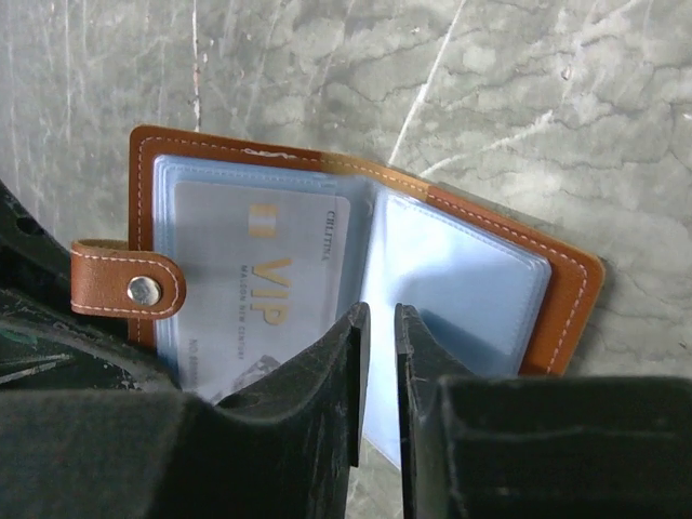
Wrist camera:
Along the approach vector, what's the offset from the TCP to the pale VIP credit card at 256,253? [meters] about 0.014 m
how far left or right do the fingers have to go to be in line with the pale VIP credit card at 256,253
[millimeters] left 40 mm
